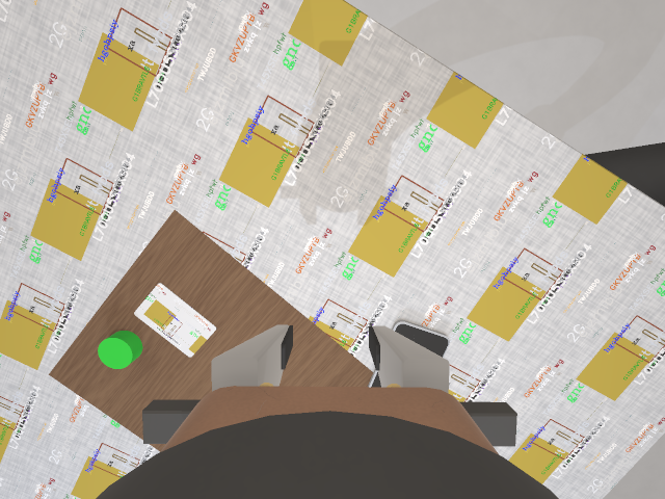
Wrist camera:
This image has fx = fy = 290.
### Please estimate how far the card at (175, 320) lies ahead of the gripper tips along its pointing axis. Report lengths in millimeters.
196 millimeters

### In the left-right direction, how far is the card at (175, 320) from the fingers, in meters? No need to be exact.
left by 0.19 meters

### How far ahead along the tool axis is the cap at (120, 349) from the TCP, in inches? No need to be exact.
7 inches

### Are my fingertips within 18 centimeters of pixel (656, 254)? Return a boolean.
false

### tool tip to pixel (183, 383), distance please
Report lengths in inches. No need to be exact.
12 inches

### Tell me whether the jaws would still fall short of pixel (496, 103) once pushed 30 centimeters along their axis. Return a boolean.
false

